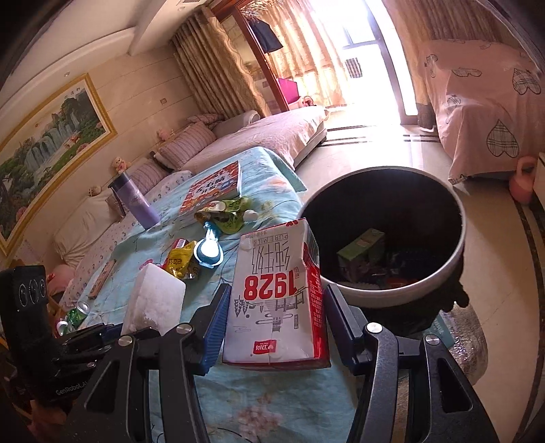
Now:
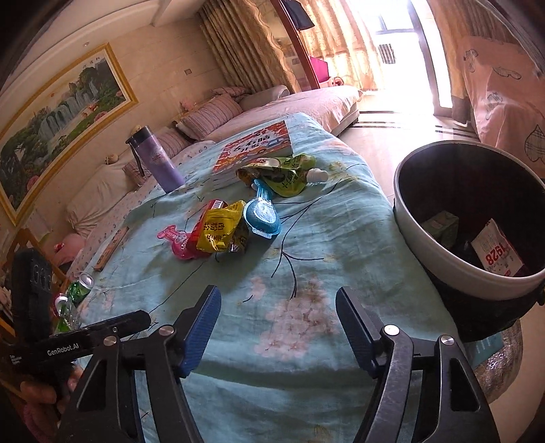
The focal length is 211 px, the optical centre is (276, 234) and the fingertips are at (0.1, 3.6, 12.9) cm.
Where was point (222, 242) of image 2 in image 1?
[180, 272]
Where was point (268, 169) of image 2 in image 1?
[216, 212]
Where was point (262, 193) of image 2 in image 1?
[210, 233]
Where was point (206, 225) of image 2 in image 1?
[170, 261]
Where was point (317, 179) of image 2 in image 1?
[250, 218]
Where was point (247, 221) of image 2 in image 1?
[197, 257]
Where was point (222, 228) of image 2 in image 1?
[180, 262]
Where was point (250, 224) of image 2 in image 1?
[198, 258]
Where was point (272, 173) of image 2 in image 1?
[219, 215]
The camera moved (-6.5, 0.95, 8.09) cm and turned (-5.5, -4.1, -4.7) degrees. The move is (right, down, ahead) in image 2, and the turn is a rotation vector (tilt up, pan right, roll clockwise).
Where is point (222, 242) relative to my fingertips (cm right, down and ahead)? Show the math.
Same point in image 1: (180, 272)
Lens distortion: too large to triangulate
Depth by eye: about 20.8 cm
Right of the camera: about -5.6 cm
Down from the camera: about 0.8 cm
From the fingertips = (right, down, depth) - fingertips = (-5.6, 0.8, 20.8) - (0.1, 3.6, 12.9) = (-5.7, -2.8, 7.9) cm
Between the fingers? no
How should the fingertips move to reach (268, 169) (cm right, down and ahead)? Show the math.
Same point in image 1: (216, 212)
Lens distortion: too large to triangulate
Depth by eye: about 29.0 cm
Right of the camera: about -1.1 cm
Down from the camera: about -9.3 cm
From the fingertips = (right, down, depth) - fingertips = (-1.1, -9.3, 29.0) - (0.1, 3.6, 12.9) = (-1.2, -12.9, 16.1) cm
Between the fingers? no
